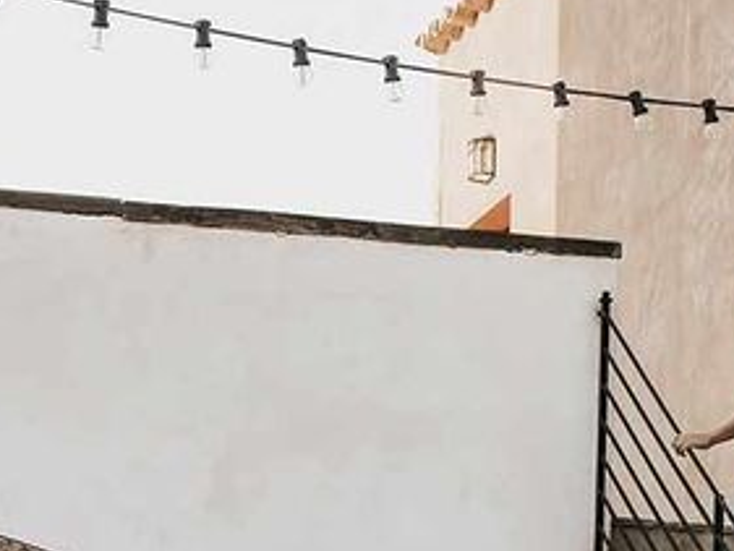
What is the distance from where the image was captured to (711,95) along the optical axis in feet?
34.4

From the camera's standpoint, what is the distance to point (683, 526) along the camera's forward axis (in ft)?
26.4

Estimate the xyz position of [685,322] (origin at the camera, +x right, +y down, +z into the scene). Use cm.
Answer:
(131, 19, 1079)

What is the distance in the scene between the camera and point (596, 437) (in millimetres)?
8095

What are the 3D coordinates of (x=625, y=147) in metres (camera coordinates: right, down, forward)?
(1.15, -0.57, 11.70)

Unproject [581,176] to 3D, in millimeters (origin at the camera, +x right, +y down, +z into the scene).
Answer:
(1000, -463, 12296)

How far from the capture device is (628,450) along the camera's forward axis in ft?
32.7

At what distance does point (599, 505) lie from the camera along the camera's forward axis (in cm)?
802

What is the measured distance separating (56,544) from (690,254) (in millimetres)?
3947

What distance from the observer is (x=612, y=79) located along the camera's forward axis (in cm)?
1172

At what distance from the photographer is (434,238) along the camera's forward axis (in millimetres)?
8059

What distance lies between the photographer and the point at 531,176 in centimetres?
1311

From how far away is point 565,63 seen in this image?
12.3 m
